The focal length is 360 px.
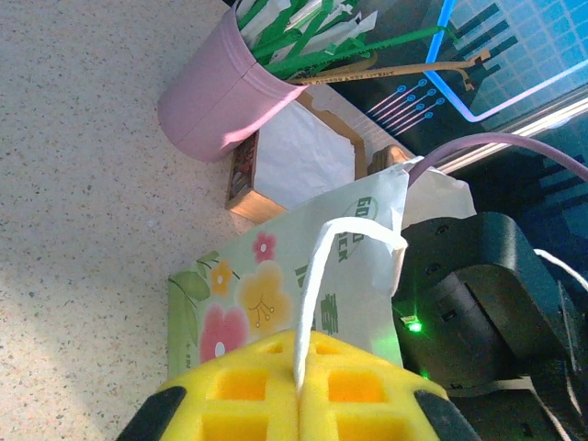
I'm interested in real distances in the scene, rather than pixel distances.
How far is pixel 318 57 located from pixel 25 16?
290mm

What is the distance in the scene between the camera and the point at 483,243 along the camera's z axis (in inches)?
5.37

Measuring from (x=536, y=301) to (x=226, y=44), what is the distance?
1.002ft

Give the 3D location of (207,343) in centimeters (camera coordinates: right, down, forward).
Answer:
(-6.6, 9.3, 26.9)

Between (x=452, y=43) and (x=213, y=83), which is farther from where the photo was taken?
(x=452, y=43)

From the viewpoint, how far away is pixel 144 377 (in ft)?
1.004

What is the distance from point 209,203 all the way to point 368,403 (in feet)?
1.243

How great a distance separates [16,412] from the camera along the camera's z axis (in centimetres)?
24.4

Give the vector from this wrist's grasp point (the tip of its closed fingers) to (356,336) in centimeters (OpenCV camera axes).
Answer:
(2.4, 1.3, 5.2)

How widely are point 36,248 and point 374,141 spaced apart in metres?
0.652

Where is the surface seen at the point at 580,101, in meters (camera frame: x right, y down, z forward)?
(0.601, -0.248, 0.743)

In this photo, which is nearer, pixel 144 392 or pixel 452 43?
pixel 144 392

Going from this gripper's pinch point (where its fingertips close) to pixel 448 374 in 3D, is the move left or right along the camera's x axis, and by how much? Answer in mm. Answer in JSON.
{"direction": "right", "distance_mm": 64}

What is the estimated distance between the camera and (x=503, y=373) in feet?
0.469

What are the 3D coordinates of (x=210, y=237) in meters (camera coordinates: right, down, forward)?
(-0.093, 0.020, 0.403)

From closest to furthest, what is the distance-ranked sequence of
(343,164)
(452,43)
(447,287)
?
(447,287), (343,164), (452,43)

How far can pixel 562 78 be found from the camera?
72.9cm

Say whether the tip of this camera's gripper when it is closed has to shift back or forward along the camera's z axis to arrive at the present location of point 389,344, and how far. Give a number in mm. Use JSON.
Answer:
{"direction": "forward", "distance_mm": 45}

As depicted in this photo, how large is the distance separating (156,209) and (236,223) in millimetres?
99

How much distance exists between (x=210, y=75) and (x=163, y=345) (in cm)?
25.6

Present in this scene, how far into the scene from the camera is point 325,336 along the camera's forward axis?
0.279ft

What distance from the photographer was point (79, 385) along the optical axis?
273mm

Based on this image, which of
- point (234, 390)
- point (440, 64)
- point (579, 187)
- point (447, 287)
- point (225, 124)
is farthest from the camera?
point (579, 187)

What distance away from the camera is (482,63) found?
2.307ft

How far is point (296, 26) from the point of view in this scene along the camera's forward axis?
330mm

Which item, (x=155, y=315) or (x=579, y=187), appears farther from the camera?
(x=579, y=187)

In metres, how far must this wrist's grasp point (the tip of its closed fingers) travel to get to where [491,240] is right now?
0.090
